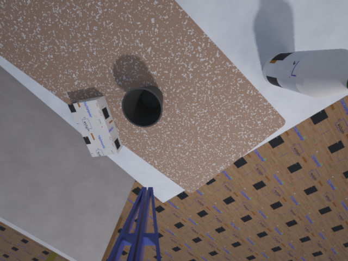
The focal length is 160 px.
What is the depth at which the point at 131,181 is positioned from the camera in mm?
867

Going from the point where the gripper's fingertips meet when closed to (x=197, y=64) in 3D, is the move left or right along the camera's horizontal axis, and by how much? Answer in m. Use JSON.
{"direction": "right", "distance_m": 0.065}

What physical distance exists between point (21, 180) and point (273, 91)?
76.8cm

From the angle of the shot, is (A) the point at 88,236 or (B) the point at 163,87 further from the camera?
(A) the point at 88,236

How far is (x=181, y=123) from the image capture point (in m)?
0.389

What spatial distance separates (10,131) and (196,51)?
2.284 feet

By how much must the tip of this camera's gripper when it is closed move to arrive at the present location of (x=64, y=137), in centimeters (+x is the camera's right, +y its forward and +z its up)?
(-48.1, 61.2, 0.4)

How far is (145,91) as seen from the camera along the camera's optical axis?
35.8cm

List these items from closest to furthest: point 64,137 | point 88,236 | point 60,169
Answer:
point 88,236 < point 60,169 < point 64,137

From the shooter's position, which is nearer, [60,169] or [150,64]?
[150,64]

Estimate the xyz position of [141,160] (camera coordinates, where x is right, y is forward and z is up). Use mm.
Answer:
(-93, 449, -87)

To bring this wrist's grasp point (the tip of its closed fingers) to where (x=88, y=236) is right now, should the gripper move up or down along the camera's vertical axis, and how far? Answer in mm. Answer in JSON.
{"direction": "down", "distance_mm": 340}

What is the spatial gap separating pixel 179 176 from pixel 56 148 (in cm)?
54.7

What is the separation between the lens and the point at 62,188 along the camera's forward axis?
0.582 metres

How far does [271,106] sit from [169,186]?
35.3 cm

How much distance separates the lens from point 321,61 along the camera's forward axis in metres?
0.197

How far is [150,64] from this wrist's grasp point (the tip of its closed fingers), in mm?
302

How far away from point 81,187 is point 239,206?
60.48 inches

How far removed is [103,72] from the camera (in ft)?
1.154

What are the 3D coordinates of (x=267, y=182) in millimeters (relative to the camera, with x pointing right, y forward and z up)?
(868, 1453, -488)

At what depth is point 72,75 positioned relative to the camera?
36.0 centimetres

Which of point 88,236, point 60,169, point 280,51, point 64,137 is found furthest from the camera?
point 64,137

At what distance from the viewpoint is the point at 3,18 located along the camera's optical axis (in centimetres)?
32.1

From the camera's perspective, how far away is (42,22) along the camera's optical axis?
0.319 metres

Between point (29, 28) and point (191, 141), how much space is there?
430 millimetres

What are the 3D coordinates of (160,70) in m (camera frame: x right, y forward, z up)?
(-0.030, 0.341, 0.131)

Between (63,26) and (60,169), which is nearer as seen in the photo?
(63,26)
